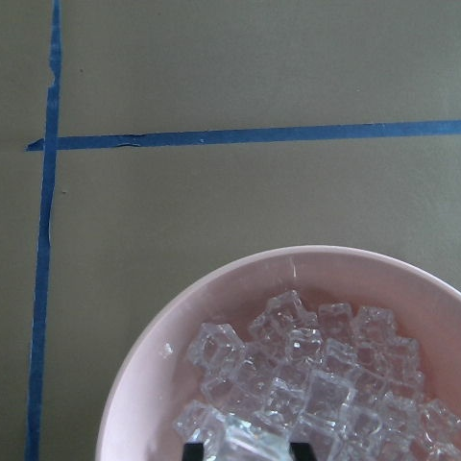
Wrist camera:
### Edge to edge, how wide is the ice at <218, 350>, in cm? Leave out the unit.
3.0

